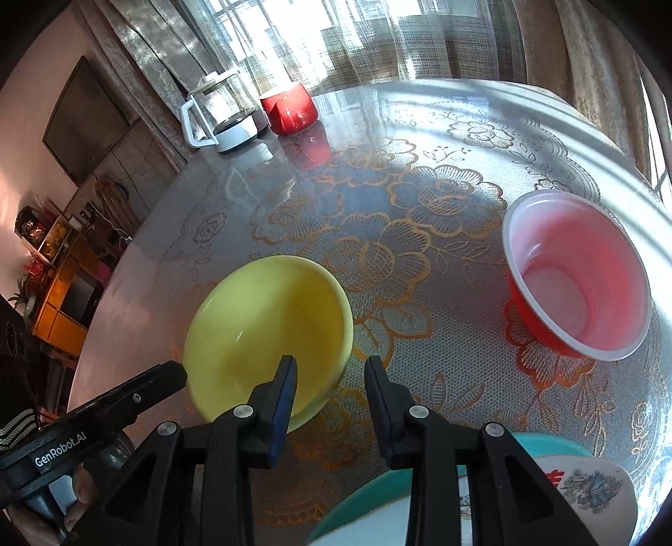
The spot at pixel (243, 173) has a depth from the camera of 370 mm.
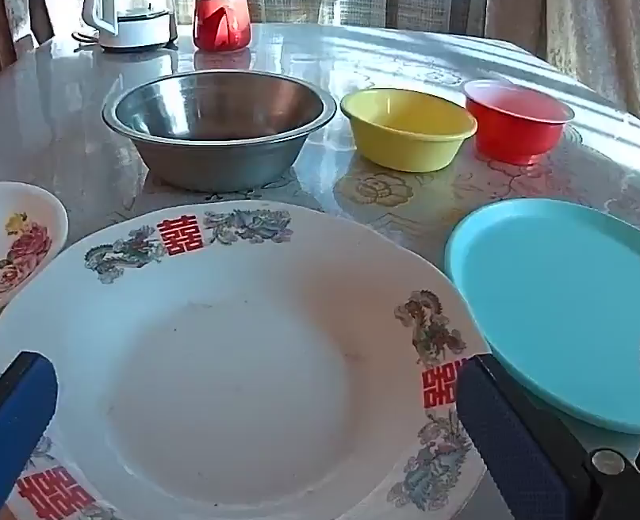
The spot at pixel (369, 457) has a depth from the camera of 171 mm.
